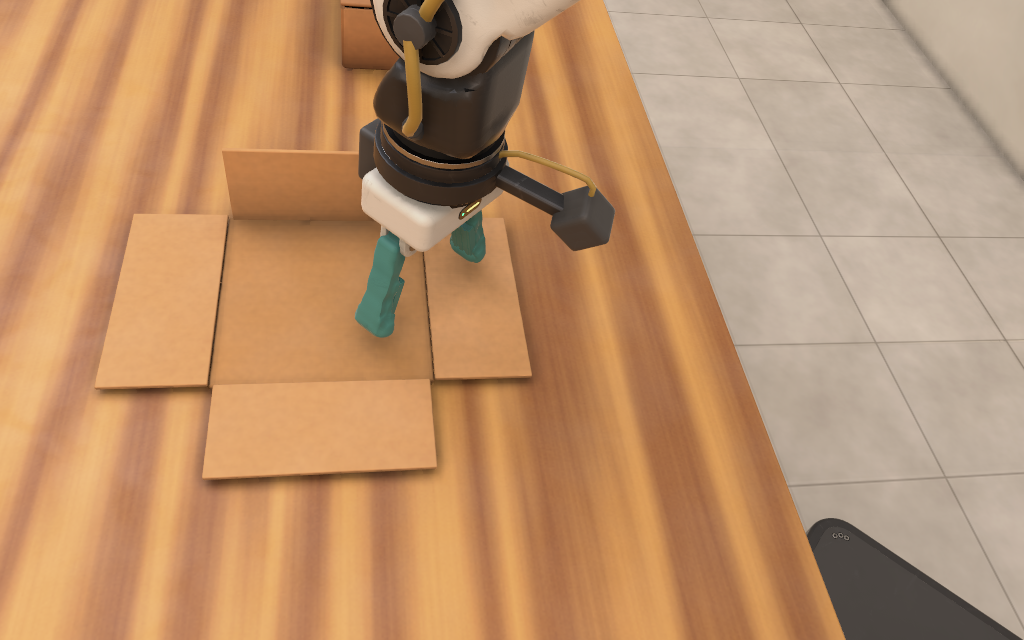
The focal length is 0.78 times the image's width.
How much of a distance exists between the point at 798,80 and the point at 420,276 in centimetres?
197.1

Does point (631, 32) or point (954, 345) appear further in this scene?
point (631, 32)

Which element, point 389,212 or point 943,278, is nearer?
point 389,212

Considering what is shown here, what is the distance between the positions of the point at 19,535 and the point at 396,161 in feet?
0.86

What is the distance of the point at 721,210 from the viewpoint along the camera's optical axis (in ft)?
5.93

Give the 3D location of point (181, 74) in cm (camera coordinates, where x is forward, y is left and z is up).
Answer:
(64.5, 26.4, 19.6)

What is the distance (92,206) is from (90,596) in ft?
0.90

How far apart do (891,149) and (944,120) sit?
10.20 inches

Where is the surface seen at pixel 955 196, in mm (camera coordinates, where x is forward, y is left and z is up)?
(1965, -1081, 301)

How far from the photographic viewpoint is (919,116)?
2.17 metres

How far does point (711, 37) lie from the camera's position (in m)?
2.29

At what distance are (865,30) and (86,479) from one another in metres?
2.59

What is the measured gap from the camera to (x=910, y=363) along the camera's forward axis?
1.59 metres

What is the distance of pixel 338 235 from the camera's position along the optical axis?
55.1 cm

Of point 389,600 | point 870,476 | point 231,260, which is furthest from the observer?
point 870,476

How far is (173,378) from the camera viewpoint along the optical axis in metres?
0.46

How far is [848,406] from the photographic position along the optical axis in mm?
1497

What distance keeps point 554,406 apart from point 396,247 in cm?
13.9

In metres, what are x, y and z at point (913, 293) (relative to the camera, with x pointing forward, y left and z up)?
(1.721, -0.857, 0.057)

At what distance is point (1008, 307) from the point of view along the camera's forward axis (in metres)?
1.74

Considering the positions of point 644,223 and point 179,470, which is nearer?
point 179,470

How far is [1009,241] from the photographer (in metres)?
1.88

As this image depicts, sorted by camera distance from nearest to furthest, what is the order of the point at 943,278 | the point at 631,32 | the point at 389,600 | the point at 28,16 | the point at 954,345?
the point at 389,600, the point at 28,16, the point at 954,345, the point at 943,278, the point at 631,32
